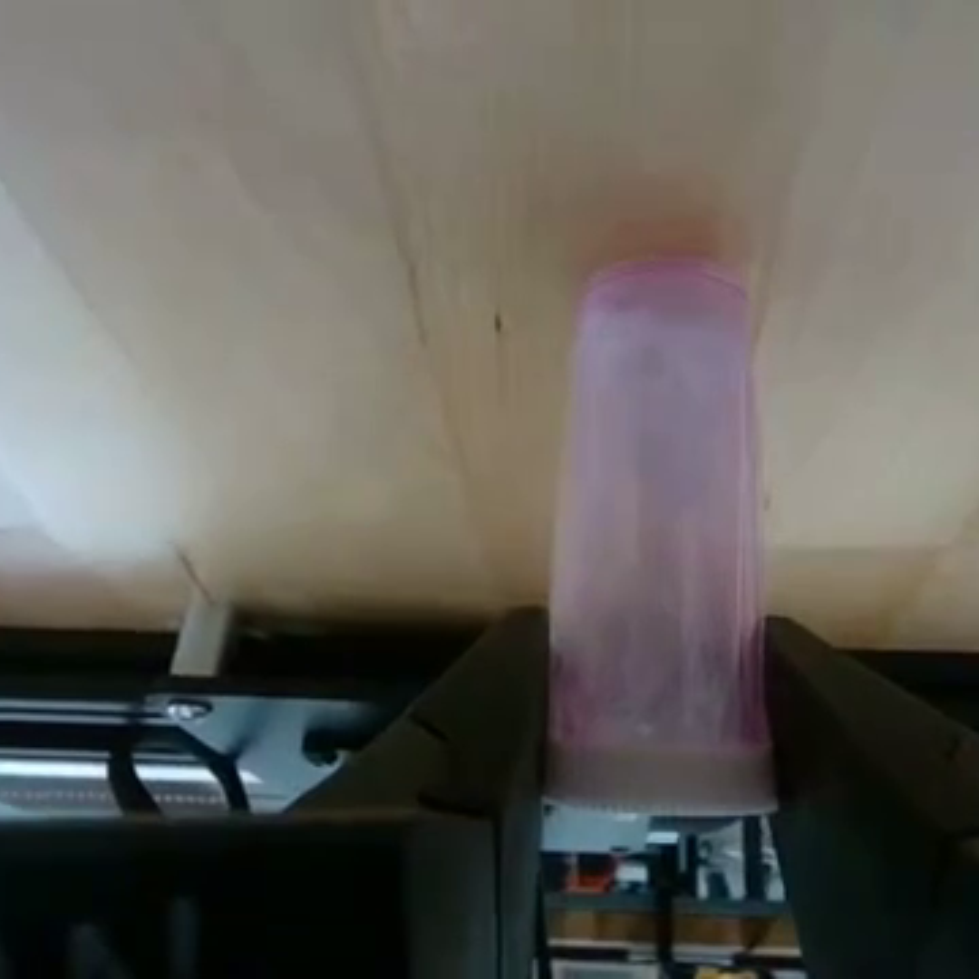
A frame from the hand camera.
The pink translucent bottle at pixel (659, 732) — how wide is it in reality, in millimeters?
about 22 millimeters
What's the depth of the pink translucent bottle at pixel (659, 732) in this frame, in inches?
about 3.3 inches
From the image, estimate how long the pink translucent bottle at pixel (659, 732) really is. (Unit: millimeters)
about 58 millimeters
